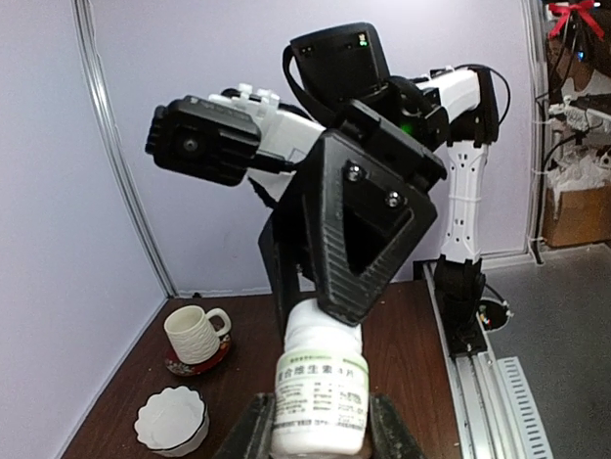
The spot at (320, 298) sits 4 in from the camera.
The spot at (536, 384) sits 15 in from the camera.
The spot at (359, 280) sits 4 in from the camera.
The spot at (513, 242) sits 28 in from the camera.
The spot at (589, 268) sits 23 in from the camera.
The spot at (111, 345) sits 27 in from the camera.
